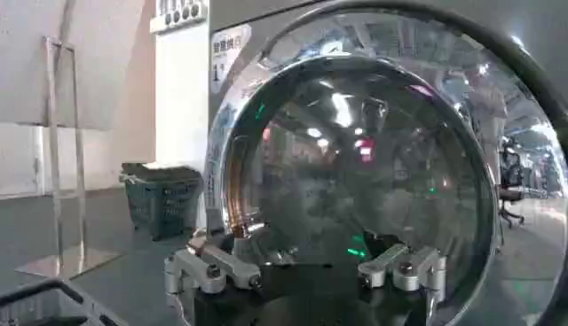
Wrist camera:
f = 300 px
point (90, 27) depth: 1310 mm
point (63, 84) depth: 1246 mm
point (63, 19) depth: 1212 mm
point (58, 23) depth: 1194 mm
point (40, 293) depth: 756 mm
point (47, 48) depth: 1167 mm
